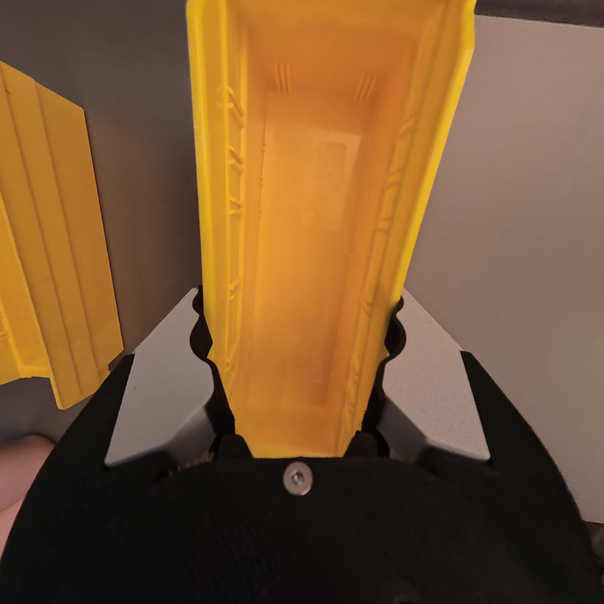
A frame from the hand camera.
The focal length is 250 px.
1. distance from camera to point column 261, row 219, in millimetres? Digits only.
193
2. point column 165, row 191 vs point column 568, row 484, which is further away
point column 568, row 484
3. Camera-wise, point column 518, row 321 or point column 165, row 101, which is closer?
point column 165, row 101
4. camera to point column 38, row 268 distance pls
Measure in millimetres. Digits only.
206
5. If I'm looking through this camera, how far away is point column 571, row 476, in millimetres? Digits only.
370
6. Measure how far point column 571, row 476 and point column 38, row 268 are from each other. Measure in millimetres. Digits only.
689
